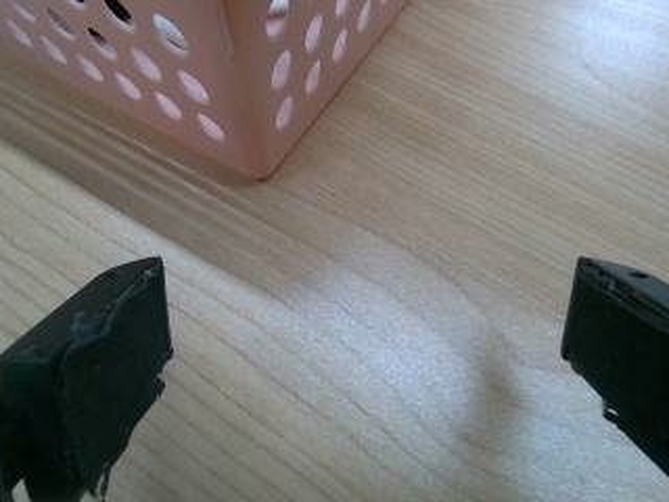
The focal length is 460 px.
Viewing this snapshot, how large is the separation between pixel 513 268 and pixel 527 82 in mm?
72

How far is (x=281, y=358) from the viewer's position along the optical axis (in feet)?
0.40

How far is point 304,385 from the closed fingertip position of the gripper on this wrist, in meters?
0.03

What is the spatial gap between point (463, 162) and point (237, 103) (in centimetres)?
7.5

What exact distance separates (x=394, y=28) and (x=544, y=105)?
0.06m

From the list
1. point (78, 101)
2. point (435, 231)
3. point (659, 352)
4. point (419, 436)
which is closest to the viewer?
point (659, 352)

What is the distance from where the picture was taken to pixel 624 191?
14.3 centimetres

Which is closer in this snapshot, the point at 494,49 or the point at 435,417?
the point at 435,417

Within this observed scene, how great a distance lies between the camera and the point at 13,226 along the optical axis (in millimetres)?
139

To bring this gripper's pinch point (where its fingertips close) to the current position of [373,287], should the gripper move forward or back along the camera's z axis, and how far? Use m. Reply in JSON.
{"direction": "forward", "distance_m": 0.018}

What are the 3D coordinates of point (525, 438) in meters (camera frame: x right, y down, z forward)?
(0.048, 0.047, 0.115)

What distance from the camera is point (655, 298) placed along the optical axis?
0.07m

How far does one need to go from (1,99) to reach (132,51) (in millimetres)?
84

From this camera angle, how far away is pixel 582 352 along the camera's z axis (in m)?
0.09

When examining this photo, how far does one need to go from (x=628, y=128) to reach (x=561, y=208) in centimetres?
4.1

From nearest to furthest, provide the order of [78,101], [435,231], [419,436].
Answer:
[419,436] < [435,231] < [78,101]

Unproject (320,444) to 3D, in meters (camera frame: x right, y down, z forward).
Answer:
(-0.003, 0.049, 0.115)

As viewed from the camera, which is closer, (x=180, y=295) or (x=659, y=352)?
(x=659, y=352)

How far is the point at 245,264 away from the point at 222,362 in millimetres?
29

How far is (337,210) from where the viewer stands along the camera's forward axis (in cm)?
14.1

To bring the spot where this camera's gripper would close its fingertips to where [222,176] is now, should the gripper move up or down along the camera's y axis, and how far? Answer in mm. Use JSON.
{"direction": "up", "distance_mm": 30}

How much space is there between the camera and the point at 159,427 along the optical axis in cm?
11.7

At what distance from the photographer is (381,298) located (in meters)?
0.13

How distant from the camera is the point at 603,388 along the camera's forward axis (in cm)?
8.5

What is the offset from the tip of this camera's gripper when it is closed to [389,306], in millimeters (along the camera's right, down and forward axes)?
(9, 9, 16)

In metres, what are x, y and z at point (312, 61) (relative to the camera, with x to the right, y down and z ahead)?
(-0.006, -0.053, 0.126)

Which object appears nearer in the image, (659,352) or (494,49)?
(659,352)
